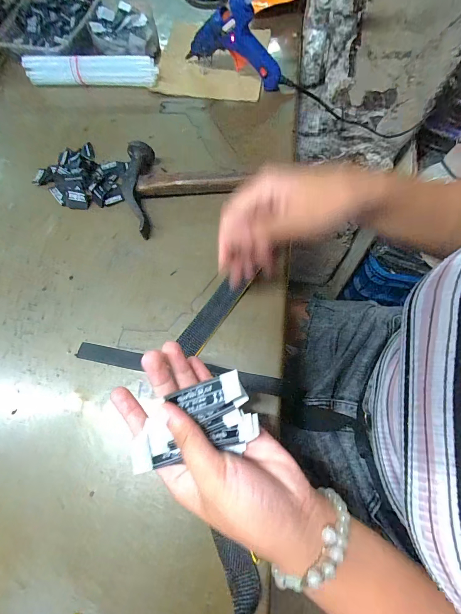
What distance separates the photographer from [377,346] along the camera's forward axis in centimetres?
40.4

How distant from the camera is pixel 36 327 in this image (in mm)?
320

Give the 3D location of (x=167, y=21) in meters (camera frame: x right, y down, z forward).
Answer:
(-0.108, -0.490, 0.519)

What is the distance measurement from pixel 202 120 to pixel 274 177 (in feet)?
0.868

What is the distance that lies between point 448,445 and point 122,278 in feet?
1.044

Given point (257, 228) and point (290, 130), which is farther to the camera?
point (290, 130)

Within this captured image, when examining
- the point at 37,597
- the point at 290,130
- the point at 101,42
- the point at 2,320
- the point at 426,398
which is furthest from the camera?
the point at 101,42

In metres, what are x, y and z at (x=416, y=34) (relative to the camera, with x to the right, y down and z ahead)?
(0.232, -0.339, 0.376)

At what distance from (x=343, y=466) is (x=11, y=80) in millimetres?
734

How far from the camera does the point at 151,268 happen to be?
34.3cm

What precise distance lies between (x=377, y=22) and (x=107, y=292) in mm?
463

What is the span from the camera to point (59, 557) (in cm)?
25.0

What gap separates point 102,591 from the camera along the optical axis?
242 millimetres

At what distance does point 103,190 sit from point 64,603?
0.402 meters

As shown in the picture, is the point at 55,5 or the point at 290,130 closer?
the point at 290,130

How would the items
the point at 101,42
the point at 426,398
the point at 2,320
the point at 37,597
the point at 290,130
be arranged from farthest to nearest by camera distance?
1. the point at 101,42
2. the point at 290,130
3. the point at 2,320
4. the point at 37,597
5. the point at 426,398

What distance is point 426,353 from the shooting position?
0.203m

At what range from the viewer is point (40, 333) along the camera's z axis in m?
0.317

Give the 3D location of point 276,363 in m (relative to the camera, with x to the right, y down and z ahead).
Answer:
(0.045, 0.056, 0.298)

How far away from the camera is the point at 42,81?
45.2 centimetres

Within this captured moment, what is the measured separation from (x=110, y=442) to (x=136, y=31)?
23.17 inches

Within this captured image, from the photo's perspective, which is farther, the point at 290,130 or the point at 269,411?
the point at 290,130

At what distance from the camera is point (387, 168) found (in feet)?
1.917
